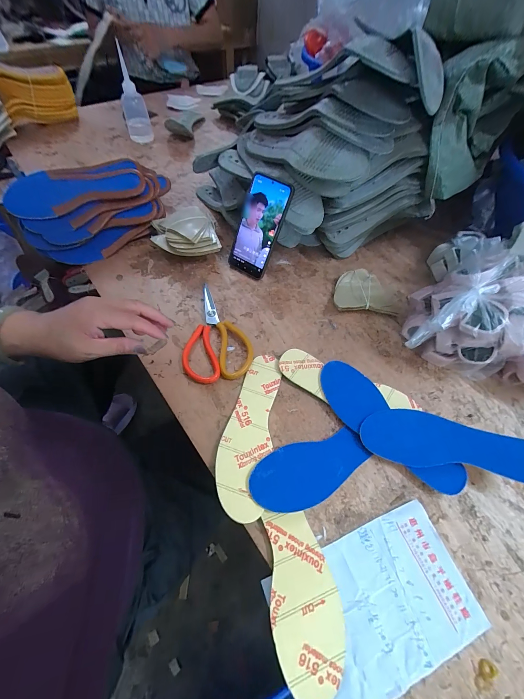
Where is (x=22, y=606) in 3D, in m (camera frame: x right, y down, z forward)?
(-0.134, 0.144, 0.152)

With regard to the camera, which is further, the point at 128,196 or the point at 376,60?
the point at 128,196

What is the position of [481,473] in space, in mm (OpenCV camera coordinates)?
(292, 165, 361)

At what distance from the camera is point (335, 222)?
0.507m

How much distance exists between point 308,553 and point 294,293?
39.1 centimetres

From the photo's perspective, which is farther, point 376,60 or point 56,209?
point 56,209

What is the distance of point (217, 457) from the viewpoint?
345 mm

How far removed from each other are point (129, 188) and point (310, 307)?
0.395m

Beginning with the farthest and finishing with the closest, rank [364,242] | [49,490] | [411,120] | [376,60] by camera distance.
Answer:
1. [364,242]
2. [411,120]
3. [376,60]
4. [49,490]

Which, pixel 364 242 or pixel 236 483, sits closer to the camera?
pixel 236 483

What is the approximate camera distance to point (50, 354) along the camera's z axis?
30.1cm

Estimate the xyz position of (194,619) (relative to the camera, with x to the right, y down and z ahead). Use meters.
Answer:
(-0.194, 0.780, 0.785)

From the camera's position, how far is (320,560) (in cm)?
29.9

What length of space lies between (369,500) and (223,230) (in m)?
0.555

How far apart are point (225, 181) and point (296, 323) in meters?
0.353

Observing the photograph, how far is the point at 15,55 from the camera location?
139.5 centimetres

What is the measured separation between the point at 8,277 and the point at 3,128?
105.2 centimetres

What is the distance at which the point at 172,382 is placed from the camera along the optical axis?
406 mm

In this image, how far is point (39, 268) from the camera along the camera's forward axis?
120.3cm

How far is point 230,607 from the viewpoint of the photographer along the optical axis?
0.807m

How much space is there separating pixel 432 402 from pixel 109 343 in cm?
45.3

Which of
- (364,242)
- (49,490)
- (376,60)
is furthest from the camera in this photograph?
(364,242)

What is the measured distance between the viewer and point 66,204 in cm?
46.9
